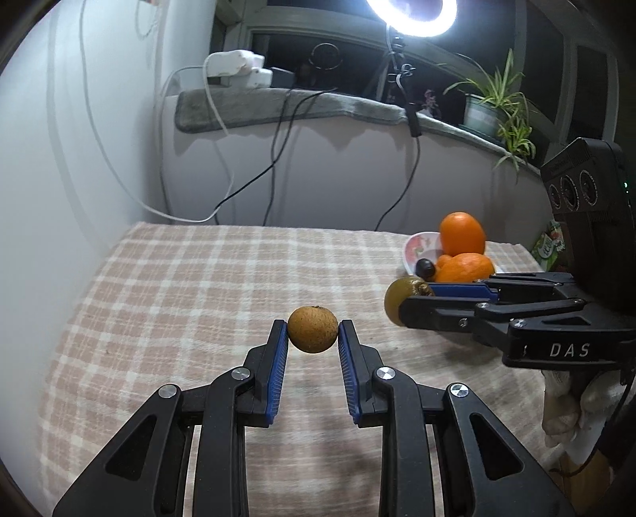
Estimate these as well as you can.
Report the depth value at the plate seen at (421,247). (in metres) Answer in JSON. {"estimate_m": 0.317}
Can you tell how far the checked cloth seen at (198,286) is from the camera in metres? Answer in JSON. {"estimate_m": 0.245}
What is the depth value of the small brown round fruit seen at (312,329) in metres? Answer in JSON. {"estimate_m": 0.108}
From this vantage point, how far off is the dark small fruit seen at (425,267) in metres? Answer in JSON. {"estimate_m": 0.257}
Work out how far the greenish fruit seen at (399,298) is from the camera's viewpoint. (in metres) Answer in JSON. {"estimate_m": 0.138}
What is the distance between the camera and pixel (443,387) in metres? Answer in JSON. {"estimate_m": 0.184}
